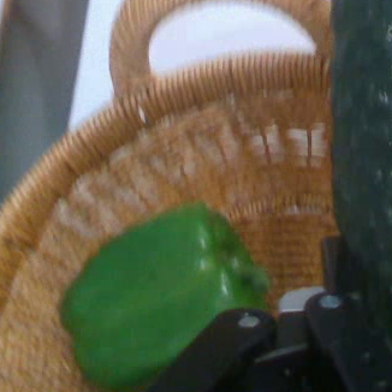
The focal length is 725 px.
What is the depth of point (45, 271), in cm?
34.3
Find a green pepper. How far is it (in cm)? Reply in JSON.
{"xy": [161, 297], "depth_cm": 30.2}
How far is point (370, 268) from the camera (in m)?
0.152
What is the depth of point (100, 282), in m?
0.313
